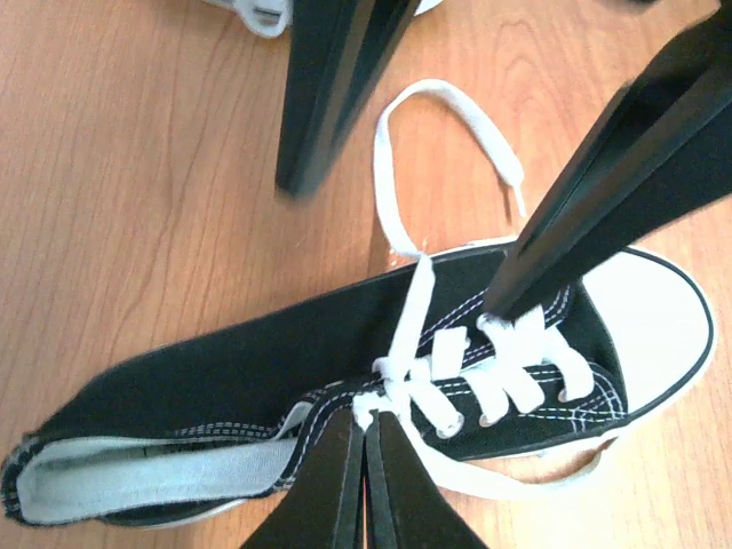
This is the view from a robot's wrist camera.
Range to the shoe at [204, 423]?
0.149 m.

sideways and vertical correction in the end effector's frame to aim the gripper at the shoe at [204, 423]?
Left: 0.054 m / down: 0.036 m.

